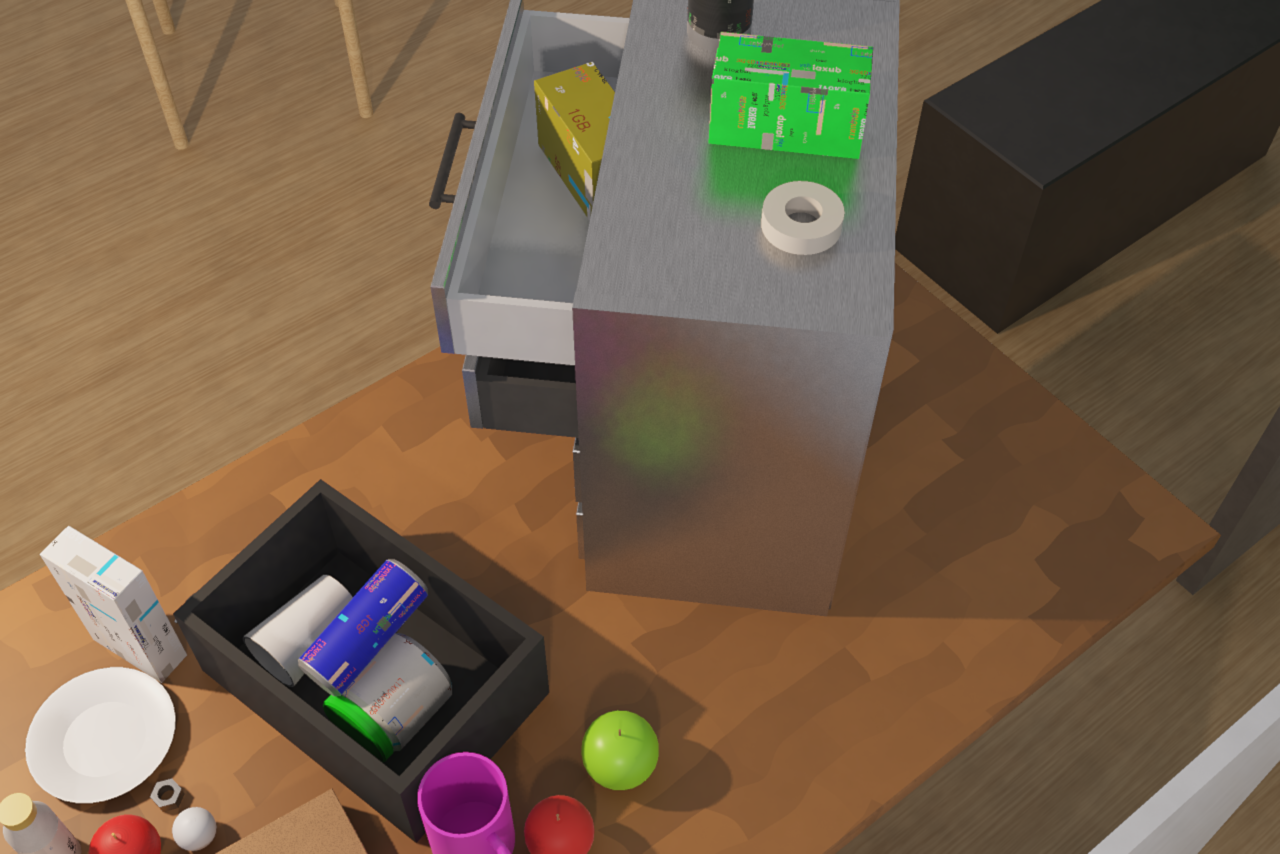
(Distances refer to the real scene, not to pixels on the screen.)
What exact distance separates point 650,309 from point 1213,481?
5.305 feet

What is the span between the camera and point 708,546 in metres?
1.443

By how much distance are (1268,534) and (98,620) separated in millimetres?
1854

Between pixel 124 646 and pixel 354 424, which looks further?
pixel 354 424

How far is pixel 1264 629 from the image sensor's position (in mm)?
2283

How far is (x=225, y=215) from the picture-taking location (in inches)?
111.08

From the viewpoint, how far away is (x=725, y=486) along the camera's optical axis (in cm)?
135.4

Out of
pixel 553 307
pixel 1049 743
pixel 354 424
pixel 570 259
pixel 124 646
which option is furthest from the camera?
pixel 1049 743

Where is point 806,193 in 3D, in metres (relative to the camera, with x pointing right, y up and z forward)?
(0.143, 0.200, 1.230)

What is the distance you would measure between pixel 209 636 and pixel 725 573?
1.685 feet

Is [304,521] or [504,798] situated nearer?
[504,798]

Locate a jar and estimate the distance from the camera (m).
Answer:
[391,697], 1.372 m

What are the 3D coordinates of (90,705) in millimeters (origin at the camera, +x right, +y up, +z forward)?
(-557, -282, 1455)

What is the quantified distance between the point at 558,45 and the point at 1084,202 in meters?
1.325

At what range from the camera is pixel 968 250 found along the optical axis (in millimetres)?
2588

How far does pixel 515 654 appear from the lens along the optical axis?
136.3cm

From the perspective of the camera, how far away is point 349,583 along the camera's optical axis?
5.065 ft

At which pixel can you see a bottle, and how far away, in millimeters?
(35, 827), 1284 millimeters

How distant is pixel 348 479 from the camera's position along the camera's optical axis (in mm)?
1628
